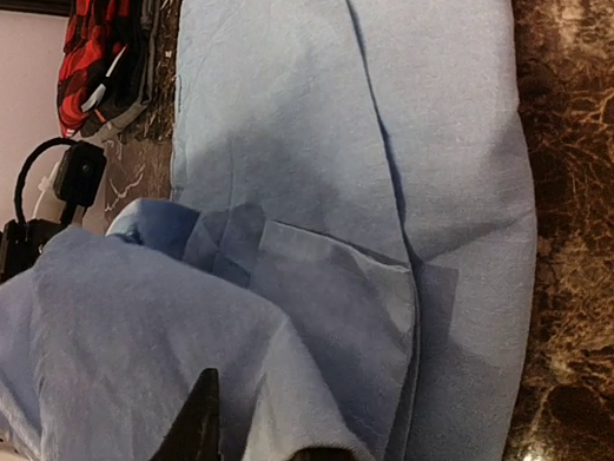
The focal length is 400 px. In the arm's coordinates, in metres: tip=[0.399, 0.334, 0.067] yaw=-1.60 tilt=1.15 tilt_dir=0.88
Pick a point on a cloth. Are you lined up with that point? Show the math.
Cloth: at (344, 343)
Going straight down, the gripper lands at: (369, 355)
Error right in the image ~ -0.010 m
Error up in the image ~ 0.003 m
Image right, in the arm's axes = (cos(yaw), sin(yaw)) = (cos(-1.60), sin(-1.60)) = (-0.029, -1.000)
Image up, in the arm's axes = (-sin(yaw), cos(yaw)) = (1.000, -0.029)
Move = error right * image right + error up * image up = -0.010 * (-0.029, -1.000) + 0.003 * (1.000, -0.029) = (0.003, 0.010) m
New position = tip + move = (0.399, 0.334) + (0.003, 0.010) = (0.402, 0.344) m
Length of the move = sqrt(0.003**2 + 0.010**2) = 0.010 m
Lined up (within 0.02 m)? 0.010 < 0.02, so yes
